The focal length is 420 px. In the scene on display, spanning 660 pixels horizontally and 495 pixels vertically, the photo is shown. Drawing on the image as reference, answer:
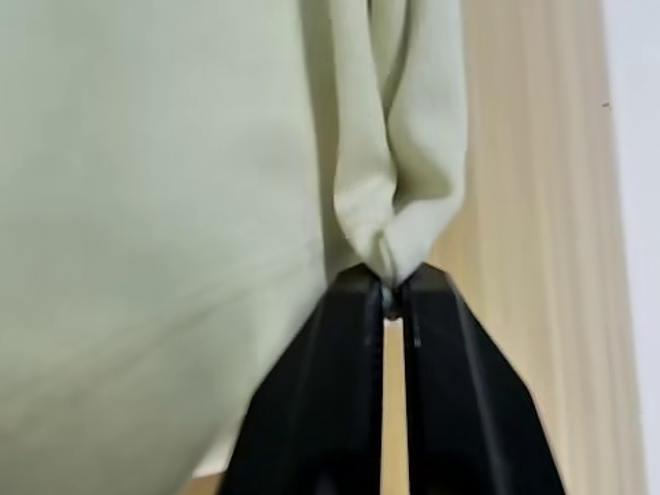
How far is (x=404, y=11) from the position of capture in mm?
95

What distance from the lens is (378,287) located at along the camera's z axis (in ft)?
0.250

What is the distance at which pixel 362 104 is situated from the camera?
9.2 centimetres

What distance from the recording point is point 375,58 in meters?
0.094

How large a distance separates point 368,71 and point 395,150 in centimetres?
1.9

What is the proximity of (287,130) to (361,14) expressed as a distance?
0.031m

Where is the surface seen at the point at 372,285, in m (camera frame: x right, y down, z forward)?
(0.008, 0.007, 0.076)

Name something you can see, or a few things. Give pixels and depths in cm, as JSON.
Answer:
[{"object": "fabric", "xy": [379, 163], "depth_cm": 9.2}]

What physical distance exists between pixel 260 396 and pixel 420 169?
0.195ft

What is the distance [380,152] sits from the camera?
3.64 inches

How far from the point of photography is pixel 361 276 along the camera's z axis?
78 mm

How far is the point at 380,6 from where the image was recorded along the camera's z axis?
9.4 centimetres

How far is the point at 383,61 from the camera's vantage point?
9.4 cm

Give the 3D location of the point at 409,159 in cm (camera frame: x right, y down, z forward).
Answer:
(1.8, -2.0, 9.4)
